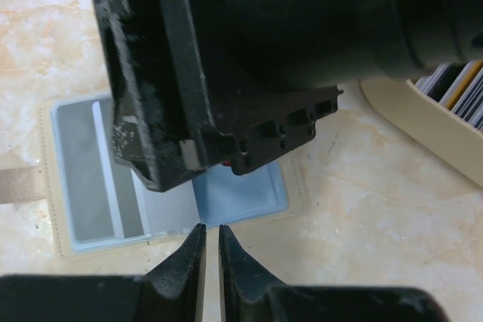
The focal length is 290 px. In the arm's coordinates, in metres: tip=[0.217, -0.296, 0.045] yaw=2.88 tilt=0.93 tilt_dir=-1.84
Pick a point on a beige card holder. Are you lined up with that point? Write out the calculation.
Beige card holder: pixel (79, 182)
Where the gripper would land, going straight down: (209, 194)
Gap right in the image ≈ -0.083 m
Gap up in the image ≈ 0.008 m
Image right, in the arm's axes = (cos(yaw), sin(yaw)) = (cos(2.88), sin(2.88)) = (-0.966, 0.259)
Image up, in the arm's axes = (-sin(yaw), cos(yaw)) = (-0.259, -0.966)
Move = gap right * image right + gap up * image up = -0.083 * (-0.966, 0.259) + 0.008 * (-0.259, -0.966) = (0.078, -0.029) m
Target = tip + move = (0.217, -0.296) + (0.078, -0.029) = (0.295, -0.325) m
Length of the move = sqrt(0.078^2 + (-0.029)^2) = 0.083 m
Lined up (within 0.02 m)? 0.083 >= 0.02, so no
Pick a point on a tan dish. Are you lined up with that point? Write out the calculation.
Tan dish: pixel (431, 131)
Where the gripper would land, going straight down: (209, 194)
Gap right in the image ≈ 0.140 m
Gap up in the image ≈ 0.039 m
Image right, in the arm's axes = (cos(yaw), sin(yaw)) = (cos(2.88), sin(2.88)) = (-0.966, 0.259)
Image up, in the arm's axes = (-sin(yaw), cos(yaw)) = (-0.259, -0.966)
Move = gap right * image right + gap up * image up = 0.140 * (-0.966, 0.259) + 0.039 * (-0.259, -0.966) = (-0.145, -0.001) m
Target = tip + move = (0.217, -0.296) + (-0.145, -0.001) = (0.072, -0.297) m
Length of the move = sqrt((-0.145)^2 + (-0.001)^2) = 0.145 m
Lined up (within 0.02 m)? 0.145 >= 0.02, so no
